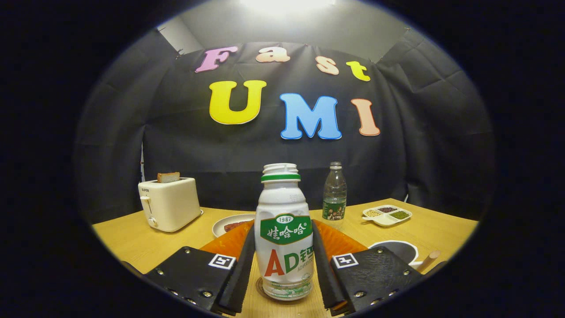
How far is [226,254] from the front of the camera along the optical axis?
0.075 m

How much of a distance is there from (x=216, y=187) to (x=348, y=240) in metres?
0.684

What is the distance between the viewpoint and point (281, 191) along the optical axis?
4.57 inches

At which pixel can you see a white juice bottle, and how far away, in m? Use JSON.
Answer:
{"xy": [284, 239], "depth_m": 0.099}

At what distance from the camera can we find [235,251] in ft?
0.265

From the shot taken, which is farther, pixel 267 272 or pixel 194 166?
pixel 194 166

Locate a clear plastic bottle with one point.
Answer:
(334, 194)

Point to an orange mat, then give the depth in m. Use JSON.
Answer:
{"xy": [342, 242], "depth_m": 0.090}

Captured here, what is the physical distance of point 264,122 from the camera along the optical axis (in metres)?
0.685

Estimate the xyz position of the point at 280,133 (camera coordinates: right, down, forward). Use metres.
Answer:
(-0.031, -0.174, 0.694)

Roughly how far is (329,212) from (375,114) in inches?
32.19

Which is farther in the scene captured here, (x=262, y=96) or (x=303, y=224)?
(x=262, y=96)

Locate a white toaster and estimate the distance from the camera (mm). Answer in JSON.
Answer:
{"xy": [170, 204], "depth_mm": 301}

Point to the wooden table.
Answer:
(132, 241)

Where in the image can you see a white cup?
[399,249]

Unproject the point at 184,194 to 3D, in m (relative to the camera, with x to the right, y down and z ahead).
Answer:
(-0.343, 0.116, 0.385)

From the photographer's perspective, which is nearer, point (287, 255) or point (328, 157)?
point (287, 255)

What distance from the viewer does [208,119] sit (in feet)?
2.101

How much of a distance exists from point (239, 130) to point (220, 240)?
656 mm

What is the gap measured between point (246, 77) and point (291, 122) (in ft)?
1.375

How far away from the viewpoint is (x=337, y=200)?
1.037ft

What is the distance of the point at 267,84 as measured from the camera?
2.247 feet

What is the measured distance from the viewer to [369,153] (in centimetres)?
74.9
